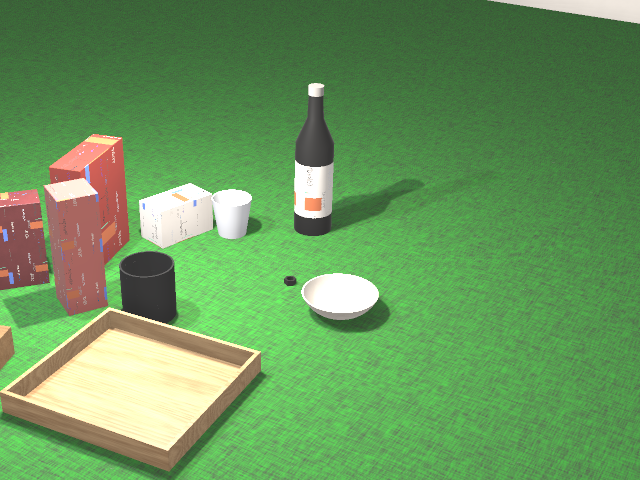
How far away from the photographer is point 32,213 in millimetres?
1640

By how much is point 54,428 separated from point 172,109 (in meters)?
1.341

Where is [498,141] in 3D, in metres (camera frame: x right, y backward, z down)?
(0.450, -2.393, -0.248)

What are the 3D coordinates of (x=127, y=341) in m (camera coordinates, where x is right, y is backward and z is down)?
(-0.313, -1.545, 0.165)

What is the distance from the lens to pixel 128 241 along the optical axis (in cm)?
186.1

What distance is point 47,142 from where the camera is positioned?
230.5 cm

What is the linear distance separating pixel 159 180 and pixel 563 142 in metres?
1.019

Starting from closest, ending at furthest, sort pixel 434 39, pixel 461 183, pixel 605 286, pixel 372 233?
pixel 605 286 < pixel 372 233 < pixel 461 183 < pixel 434 39

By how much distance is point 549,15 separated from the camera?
140.10 inches

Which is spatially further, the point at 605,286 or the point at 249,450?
the point at 605,286

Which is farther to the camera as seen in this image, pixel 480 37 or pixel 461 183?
pixel 480 37

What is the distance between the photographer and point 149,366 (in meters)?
1.485

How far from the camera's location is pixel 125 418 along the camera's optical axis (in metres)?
1.370

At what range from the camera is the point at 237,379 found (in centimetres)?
141.5

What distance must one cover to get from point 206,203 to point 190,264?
15.2 centimetres

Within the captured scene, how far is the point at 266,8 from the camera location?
139.22 inches

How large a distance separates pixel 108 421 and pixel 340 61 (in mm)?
1836
